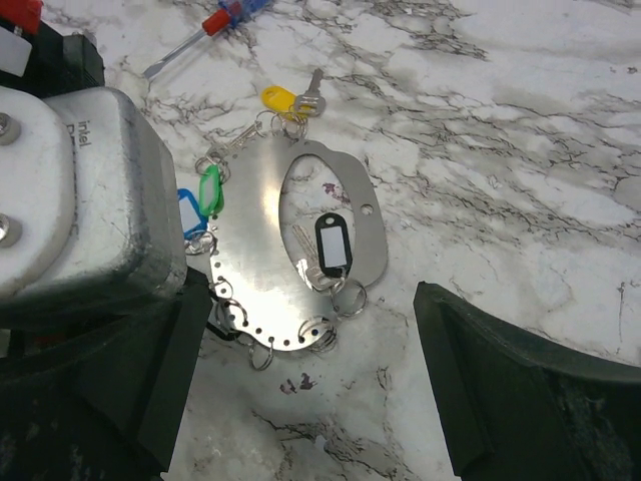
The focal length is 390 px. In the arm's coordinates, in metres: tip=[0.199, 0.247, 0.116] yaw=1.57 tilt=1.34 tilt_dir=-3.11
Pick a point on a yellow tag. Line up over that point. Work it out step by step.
Yellow tag: at (278, 99)
Where the gripper would land: (339, 351)
Offset right in the picture ≈ -0.045 m
Offset up in the picture ≈ 0.208 m
Picture right, in the arm's axes = (cos(yaw), sin(yaw)) = (cos(1.57), sin(1.57)) = (0.001, 1.000)
Picture up, in the arm's axes = (-sin(yaw), cos(yaw)) = (-1.000, 0.001)
Move = offset right * picture right + offset up * picture up = -0.045 * (0.001, 1.000) + 0.208 * (-1.000, 0.001) = (-0.208, -0.045) m
Target = tip + move = (0.199, 0.247) + (-0.208, -0.045) = (-0.009, 0.202) m
Distance to move = sqrt((-0.208)^2 + (-0.045)^2) = 0.213 m
Lined up to begin with (within 0.02 m)? 0.213 >= 0.02, so no
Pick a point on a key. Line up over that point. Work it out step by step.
Key: at (322, 283)
Where the gripper would land: (339, 351)
Offset right in the picture ≈ -0.010 m
Offset up in the picture ≈ 0.044 m
Picture right, in the arm's axes = (cos(yaw), sin(yaw)) = (cos(1.57), sin(1.57)) = (0.001, 1.000)
Picture up, in the arm's axes = (-sin(yaw), cos(yaw)) = (-1.000, 0.001)
Move = offset right * picture right + offset up * picture up = -0.010 * (0.001, 1.000) + 0.044 * (-1.000, 0.001) = (-0.044, -0.010) m
Target = tip + move = (0.199, 0.247) + (-0.044, -0.010) = (0.155, 0.237) m
Distance to move = sqrt((-0.044)^2 + (-0.010)^2) = 0.045 m
Lined up to begin with (within 0.02 m)? 0.045 >= 0.02, so no
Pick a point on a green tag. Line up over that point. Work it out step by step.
Green tag: at (210, 199)
Where the gripper would land: (339, 351)
Offset right in the picture ≈ -0.091 m
Offset up in the picture ≈ 0.110 m
Picture right, in the arm's axes = (cos(yaw), sin(yaw)) = (cos(1.57), sin(1.57)) = (0.001, 1.000)
Picture up, in the arm's axes = (-sin(yaw), cos(yaw)) = (-1.000, 0.001)
Move = offset right * picture right + offset up * picture up = -0.091 * (0.001, 1.000) + 0.110 * (-1.000, 0.001) = (-0.110, -0.091) m
Target = tip + move = (0.199, 0.247) + (-0.110, -0.091) = (0.089, 0.156) m
Distance to move = sqrt((-0.110)^2 + (-0.091)^2) = 0.143 m
Lined up to begin with (within 0.02 m)? 0.143 >= 0.02, so no
